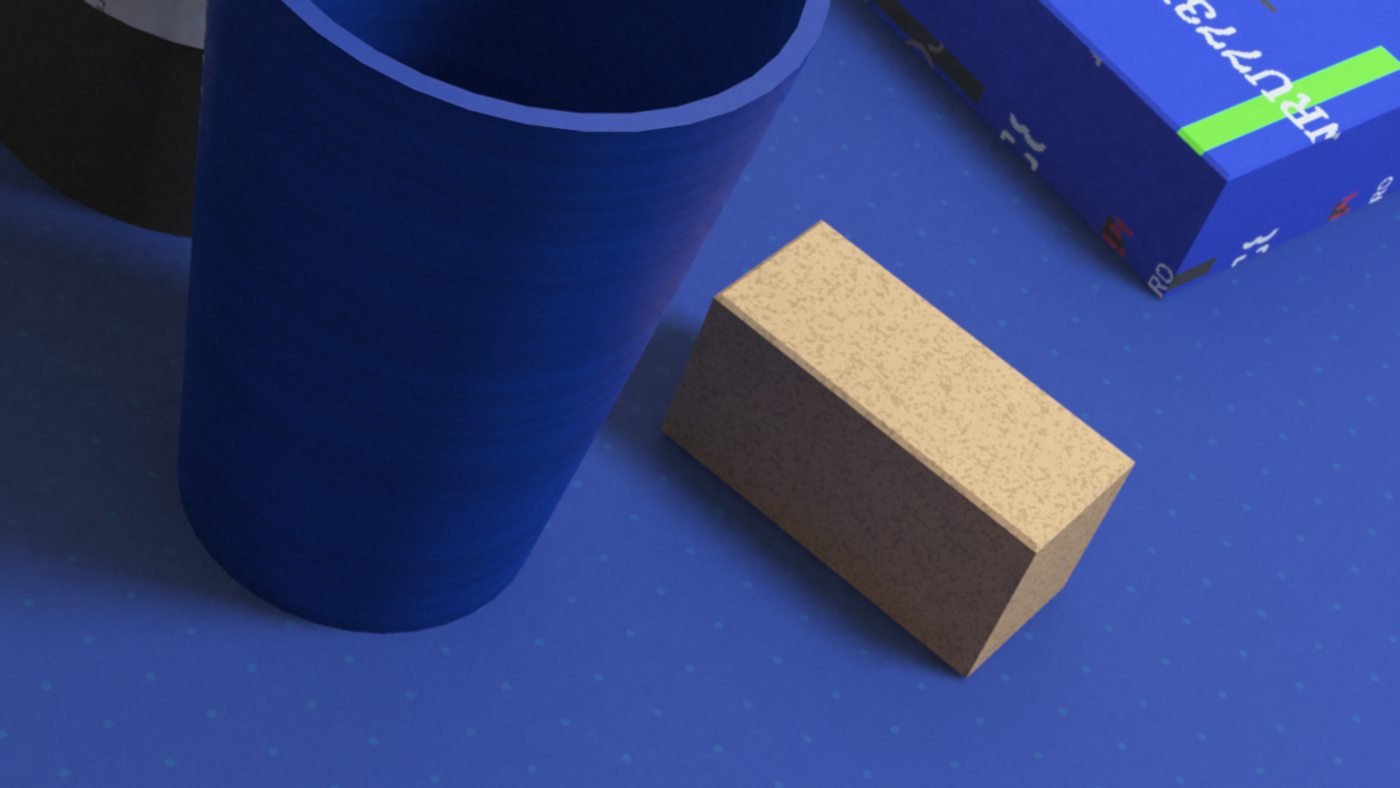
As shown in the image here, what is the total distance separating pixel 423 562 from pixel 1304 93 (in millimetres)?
200

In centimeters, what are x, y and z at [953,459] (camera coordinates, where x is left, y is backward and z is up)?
(-3.8, -44.5, -1.0)

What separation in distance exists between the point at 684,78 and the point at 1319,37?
0.177 metres

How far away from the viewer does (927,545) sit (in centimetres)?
45.1

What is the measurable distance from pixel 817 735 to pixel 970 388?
58 millimetres

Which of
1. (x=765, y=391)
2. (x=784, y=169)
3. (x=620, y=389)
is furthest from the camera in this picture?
(x=784, y=169)

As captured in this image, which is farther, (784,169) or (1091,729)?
(784,169)

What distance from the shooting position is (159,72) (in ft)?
1.487

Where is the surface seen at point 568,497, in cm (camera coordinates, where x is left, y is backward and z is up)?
(2.0, -46.3, -1.6)

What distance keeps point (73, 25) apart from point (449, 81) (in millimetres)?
63

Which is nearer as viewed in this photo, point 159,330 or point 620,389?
point 620,389

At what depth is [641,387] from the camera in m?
0.484

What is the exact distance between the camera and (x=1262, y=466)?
0.511 metres

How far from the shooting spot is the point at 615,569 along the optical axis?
0.456 metres

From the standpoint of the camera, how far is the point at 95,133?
0.466m

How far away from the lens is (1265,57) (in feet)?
1.761

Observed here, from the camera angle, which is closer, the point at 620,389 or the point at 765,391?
the point at 620,389

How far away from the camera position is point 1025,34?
536mm

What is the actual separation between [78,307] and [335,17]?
7.4 cm

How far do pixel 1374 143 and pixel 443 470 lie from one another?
219 millimetres

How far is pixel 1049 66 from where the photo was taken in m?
0.535

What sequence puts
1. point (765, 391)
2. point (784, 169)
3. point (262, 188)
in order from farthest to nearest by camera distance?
point (784, 169) > point (765, 391) > point (262, 188)

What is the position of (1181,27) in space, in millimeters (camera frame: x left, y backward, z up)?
(-86, -536, 66)
